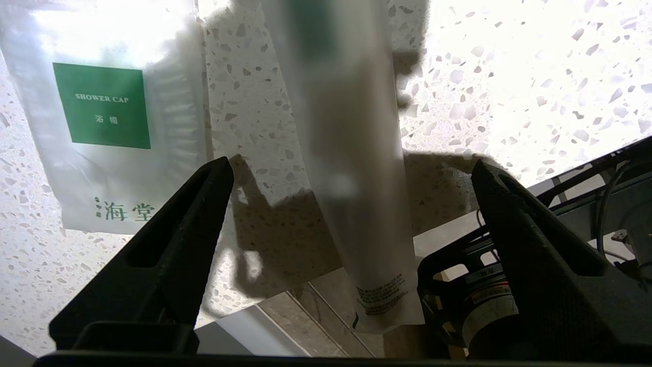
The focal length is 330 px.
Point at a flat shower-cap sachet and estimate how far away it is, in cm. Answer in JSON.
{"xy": [101, 112], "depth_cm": 12.0}
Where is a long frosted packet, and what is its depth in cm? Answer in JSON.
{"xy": [352, 152], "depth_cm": 12.1}
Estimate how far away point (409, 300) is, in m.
0.16
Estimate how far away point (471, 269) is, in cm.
32.6
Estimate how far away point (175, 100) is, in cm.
12.0
